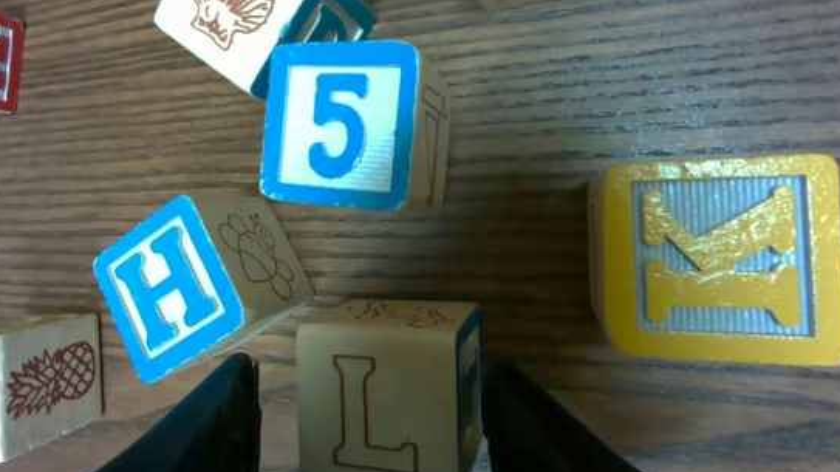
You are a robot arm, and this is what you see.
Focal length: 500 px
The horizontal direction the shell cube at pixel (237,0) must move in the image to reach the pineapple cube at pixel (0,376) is left.
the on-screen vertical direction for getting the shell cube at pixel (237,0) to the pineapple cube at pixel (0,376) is down
